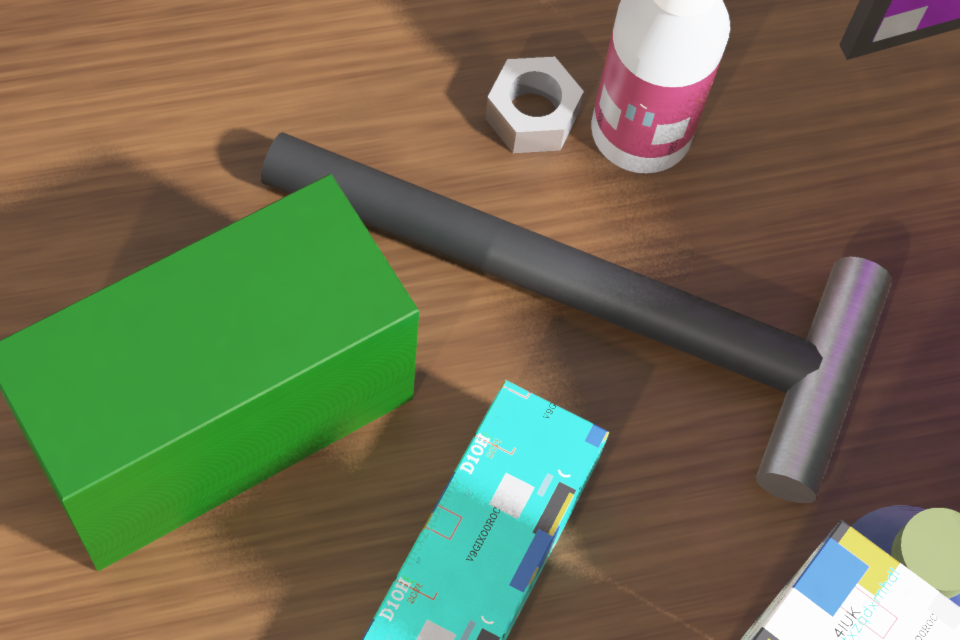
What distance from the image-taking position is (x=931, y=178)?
0.847 meters

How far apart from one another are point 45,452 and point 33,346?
4.3 cm

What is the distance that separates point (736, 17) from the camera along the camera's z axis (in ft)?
2.873

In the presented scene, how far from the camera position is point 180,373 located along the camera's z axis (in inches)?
26.81

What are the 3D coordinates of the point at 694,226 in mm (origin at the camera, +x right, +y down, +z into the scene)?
(99, -43, 830)

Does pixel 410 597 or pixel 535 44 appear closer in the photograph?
pixel 410 597

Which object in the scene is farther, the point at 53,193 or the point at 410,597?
the point at 53,193

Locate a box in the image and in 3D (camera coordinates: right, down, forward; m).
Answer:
[212, 369], at (-0.101, 0.019, 0.682)

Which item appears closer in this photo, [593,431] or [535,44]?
[593,431]

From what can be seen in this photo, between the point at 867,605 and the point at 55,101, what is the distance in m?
0.457

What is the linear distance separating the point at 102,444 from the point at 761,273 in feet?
1.038

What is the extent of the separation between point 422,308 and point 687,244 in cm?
12.6

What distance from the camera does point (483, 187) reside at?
0.831 meters

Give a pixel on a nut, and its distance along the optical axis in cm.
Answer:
(541,83), 84.2 cm

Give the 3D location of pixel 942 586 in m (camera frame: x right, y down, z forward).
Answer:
(0.160, 0.092, 0.626)

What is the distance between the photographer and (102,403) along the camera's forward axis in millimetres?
674

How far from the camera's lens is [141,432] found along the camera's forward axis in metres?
0.671

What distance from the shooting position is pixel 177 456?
2.250 feet

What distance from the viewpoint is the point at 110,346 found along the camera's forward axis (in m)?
0.683
